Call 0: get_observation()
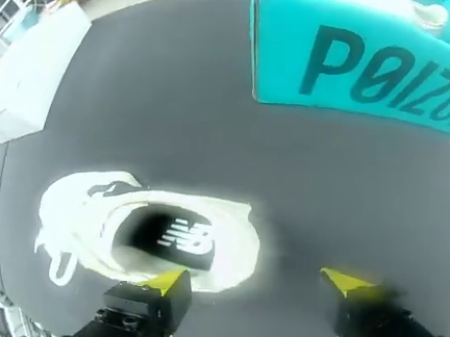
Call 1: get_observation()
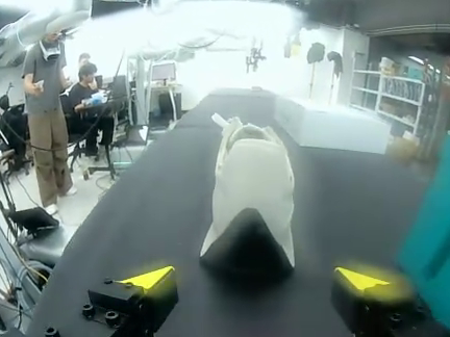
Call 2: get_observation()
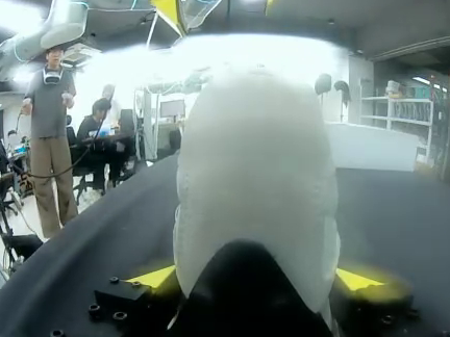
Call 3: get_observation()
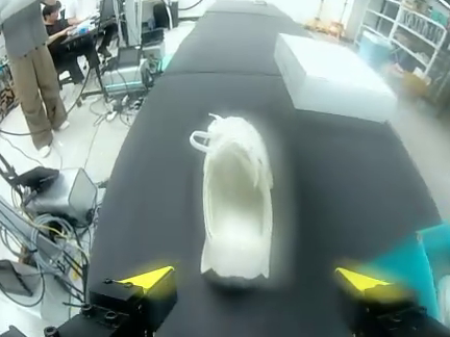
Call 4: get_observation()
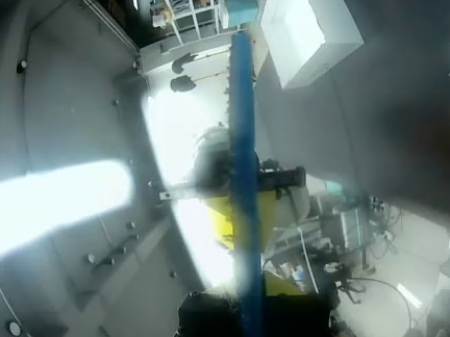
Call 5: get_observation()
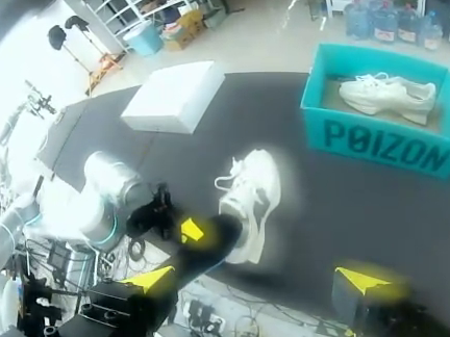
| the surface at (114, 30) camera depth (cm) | 392.9 |
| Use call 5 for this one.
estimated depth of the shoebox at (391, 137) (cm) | 36.1 |
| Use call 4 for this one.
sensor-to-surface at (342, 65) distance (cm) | 46.4 |
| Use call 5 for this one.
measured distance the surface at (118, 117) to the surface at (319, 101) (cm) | 102.5 |
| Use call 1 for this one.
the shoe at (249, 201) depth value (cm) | 15.5 |
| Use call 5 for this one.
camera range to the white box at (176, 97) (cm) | 74.8 |
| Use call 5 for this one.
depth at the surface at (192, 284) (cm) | 117.4 |
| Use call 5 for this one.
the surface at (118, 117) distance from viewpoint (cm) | 110.9 |
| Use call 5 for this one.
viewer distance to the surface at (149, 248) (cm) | 157.2 |
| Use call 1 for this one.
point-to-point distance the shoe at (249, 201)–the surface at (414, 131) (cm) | 369.6 |
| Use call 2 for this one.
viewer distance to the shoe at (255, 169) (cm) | 7.0 |
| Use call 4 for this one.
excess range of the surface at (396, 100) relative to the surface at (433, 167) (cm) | 6.1 |
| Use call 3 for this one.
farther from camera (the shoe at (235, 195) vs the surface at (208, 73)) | surface at (208, 73) |
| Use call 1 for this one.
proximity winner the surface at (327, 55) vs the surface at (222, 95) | surface at (222, 95) |
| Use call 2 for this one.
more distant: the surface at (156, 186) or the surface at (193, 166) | surface at (156, 186) |
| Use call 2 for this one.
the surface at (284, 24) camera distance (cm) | 386.7 |
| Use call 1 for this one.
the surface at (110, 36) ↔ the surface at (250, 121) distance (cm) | 410.2 |
